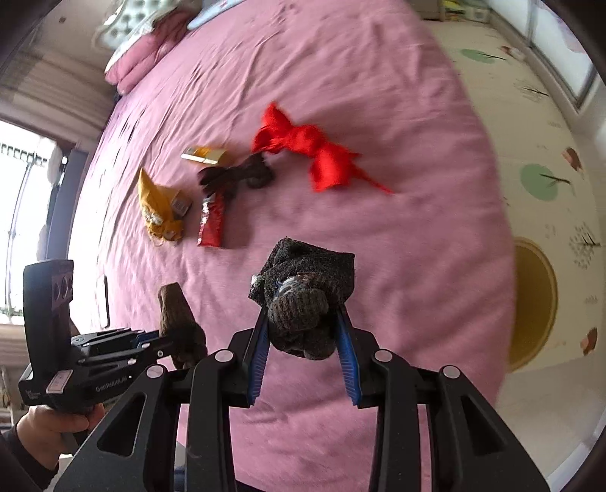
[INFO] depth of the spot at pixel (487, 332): 16.5 cm
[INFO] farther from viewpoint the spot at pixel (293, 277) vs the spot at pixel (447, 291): the spot at pixel (447, 291)
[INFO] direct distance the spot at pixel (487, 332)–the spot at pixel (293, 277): 20.3 cm
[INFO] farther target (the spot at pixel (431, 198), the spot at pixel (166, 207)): the spot at pixel (166, 207)
